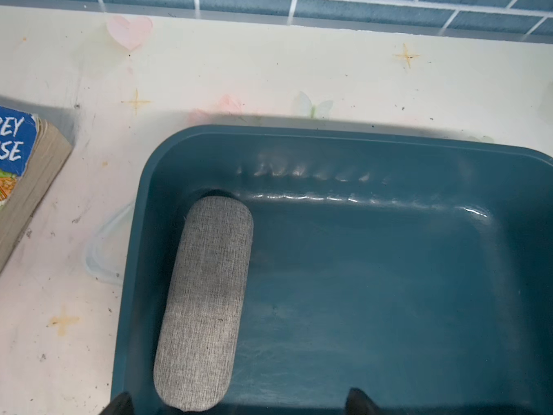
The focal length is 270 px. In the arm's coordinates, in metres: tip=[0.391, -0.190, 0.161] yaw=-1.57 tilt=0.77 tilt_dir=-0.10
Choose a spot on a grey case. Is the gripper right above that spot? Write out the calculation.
Grey case: at (197, 338)
Going straight down, the gripper lands at: (226, 358)
Gap right in the image ≈ -0.021 m
Gap up in the image ≈ 0.013 m
Image right, in the arm's axes = (cos(yaw), sin(yaw)) = (cos(-1.57), sin(-1.57)) = (0.001, -1.000)
Image up, in the arm's axes = (-sin(yaw), cos(yaw)) = (1.000, 0.001)
Move = gap right × image right + gap up × image up = -0.021 × (0.001, -1.000) + 0.013 × (1.000, 0.001) = (0.013, 0.021) m
New position = tip + move = (0.391, -0.190) + (0.013, 0.021) = (0.404, -0.169) m
Length of the move = √(0.013² + 0.021²) = 0.025 m
Lined up (within 0.02 m)? 0.025 ≥ 0.02, so no
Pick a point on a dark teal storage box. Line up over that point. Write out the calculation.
Dark teal storage box: at (434, 289)
Going straight down, the gripper lands at: (226, 358)
Gap right in the image ≈ 0.195 m
Gap up in the image ≈ 0.051 m
Image right, in the arm's axes = (cos(yaw), sin(yaw)) = (cos(-1.57), sin(-1.57)) = (0.001, -1.000)
Image up, in the arm's axes = (-sin(yaw), cos(yaw)) = (1.000, 0.001)
Move = gap right × image right + gap up × image up = 0.195 × (0.001, -1.000) + 0.051 × (1.000, 0.001) = (0.051, -0.195) m
New position = tip + move = (0.391, -0.190) + (0.051, -0.195) = (0.442, -0.385) m
Length of the move = √(0.051² + (-0.195)²) = 0.202 m
Lined up to begin with (within 0.02 m)? 0.202 ≥ 0.02, so no
